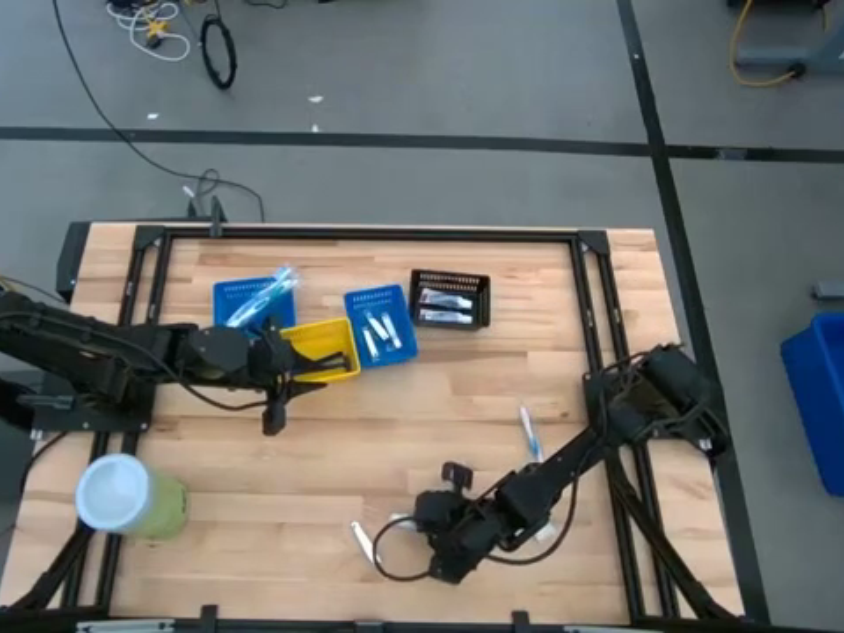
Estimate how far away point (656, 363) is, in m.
0.666
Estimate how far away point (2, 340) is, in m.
0.755
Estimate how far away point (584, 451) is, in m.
0.685
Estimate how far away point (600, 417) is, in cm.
66.8
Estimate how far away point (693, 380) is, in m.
0.652
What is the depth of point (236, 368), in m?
0.790
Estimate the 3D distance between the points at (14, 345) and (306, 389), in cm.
40.9
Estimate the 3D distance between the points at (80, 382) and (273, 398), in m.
0.322
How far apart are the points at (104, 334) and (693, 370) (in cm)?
73.4
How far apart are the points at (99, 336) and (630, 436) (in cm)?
66.7
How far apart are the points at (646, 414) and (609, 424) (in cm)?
27.2
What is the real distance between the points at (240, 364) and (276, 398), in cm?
7.2
